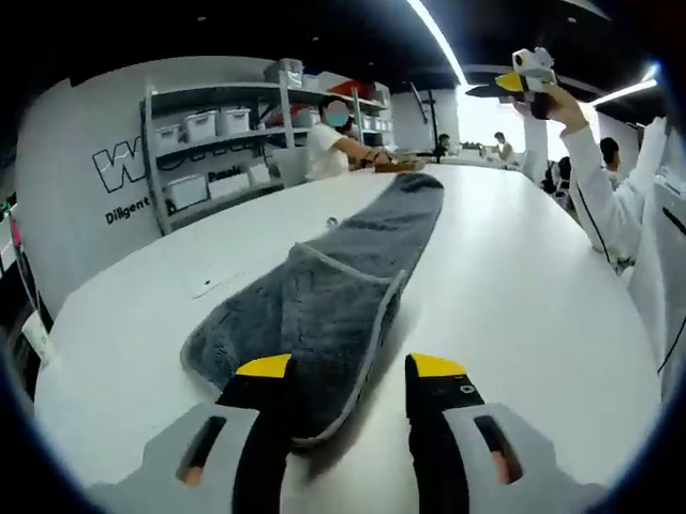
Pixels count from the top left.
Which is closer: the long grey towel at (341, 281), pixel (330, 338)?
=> Pixel (330, 338)
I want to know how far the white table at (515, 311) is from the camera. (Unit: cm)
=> 17.1cm
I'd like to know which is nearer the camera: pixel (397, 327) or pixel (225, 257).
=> Pixel (397, 327)
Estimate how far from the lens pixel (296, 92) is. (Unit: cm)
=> 223.1cm
